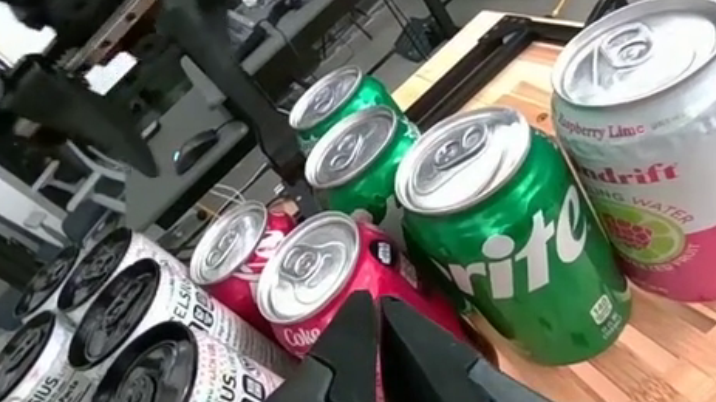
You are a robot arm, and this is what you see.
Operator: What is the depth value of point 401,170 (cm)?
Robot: 20.9cm
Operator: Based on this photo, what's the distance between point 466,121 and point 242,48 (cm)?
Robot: 96.9cm
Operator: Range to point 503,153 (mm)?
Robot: 178mm
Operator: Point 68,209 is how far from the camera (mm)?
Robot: 2635mm
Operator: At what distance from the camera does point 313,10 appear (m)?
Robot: 1.033m
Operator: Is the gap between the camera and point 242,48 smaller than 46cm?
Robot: no
